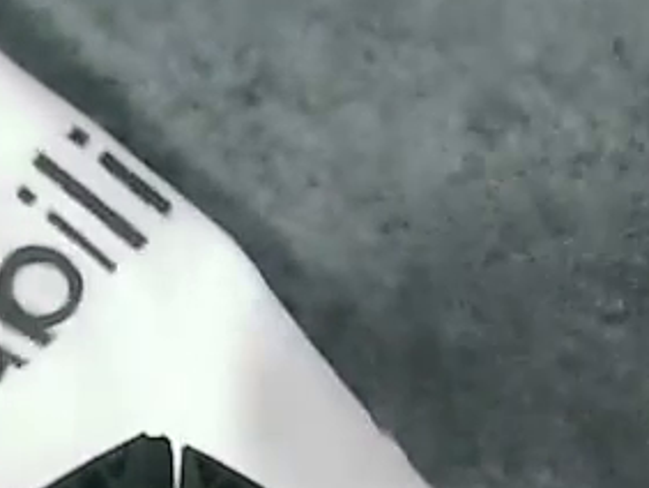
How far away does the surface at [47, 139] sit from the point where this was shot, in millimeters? 143 millimeters
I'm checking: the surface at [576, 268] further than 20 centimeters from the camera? Nope
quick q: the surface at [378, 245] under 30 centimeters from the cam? Yep
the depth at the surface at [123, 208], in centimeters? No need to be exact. 15 centimeters
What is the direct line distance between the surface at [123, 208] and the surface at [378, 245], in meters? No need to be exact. 0.04 meters
